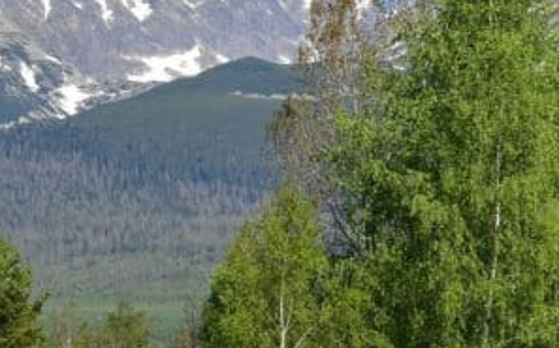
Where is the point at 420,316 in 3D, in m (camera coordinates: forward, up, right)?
(48.14, -3.26, 3.22)

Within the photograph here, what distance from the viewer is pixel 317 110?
63.7 metres

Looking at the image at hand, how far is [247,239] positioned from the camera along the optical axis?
71796mm

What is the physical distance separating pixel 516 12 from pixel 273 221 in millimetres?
16656

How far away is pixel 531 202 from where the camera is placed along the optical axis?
47.6 metres

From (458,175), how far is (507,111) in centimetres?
187

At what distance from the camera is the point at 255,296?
6890 cm

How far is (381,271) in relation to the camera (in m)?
49.3

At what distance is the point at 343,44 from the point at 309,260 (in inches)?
268

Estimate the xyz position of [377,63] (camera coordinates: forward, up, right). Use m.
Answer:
(58.60, 3.07, 2.71)

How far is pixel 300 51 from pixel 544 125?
1583cm

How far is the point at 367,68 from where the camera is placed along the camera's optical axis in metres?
56.5

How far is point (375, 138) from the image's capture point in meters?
52.1

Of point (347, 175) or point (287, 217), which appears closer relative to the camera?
point (347, 175)

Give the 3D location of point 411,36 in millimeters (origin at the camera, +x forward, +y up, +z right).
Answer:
(54056, 3502, 3360)

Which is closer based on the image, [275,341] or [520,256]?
[520,256]

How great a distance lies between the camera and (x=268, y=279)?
68.5 metres

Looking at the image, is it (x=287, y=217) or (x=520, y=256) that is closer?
(x=520, y=256)

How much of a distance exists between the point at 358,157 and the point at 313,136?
10.5m

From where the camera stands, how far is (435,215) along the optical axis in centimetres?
4794

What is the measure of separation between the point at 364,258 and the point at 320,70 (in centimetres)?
1159
